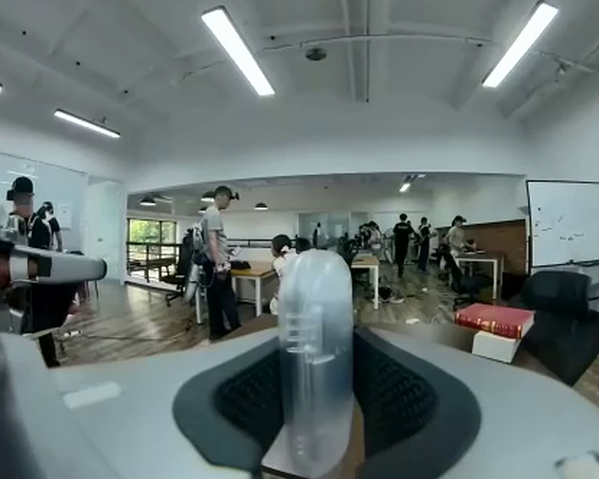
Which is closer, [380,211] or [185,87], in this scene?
[185,87]

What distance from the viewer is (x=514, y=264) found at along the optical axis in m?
2.942

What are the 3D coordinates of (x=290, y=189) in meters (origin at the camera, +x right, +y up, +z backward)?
(-0.257, 1.386, -6.010)

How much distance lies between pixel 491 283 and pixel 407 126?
2789mm

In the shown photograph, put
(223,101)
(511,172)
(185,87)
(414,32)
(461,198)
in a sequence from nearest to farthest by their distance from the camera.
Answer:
(414,32) → (511,172) → (185,87) → (223,101) → (461,198)

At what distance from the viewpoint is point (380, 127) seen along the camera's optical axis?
2.973m

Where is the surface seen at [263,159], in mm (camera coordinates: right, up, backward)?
(-619, 1317, -3494)

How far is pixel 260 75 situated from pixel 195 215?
5.632 meters

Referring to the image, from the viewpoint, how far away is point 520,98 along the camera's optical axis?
183.2cm

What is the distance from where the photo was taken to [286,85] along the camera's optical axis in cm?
299.8

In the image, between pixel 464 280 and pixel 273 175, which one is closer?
pixel 464 280

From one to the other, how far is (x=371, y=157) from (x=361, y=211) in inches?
101.62

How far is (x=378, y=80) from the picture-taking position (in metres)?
2.475

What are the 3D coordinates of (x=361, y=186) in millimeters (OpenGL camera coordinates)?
(1629, 1400, -5497)

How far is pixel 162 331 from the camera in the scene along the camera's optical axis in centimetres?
248.4

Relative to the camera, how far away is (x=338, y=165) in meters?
3.179

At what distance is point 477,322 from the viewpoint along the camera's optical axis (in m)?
0.615

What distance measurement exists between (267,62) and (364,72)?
1.341 m

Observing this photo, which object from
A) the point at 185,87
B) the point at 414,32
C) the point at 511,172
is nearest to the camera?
the point at 414,32

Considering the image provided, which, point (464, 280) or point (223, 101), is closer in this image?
point (464, 280)

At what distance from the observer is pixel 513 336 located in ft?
1.582

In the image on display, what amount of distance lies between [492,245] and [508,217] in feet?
2.908

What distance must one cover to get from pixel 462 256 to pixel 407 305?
1575 millimetres
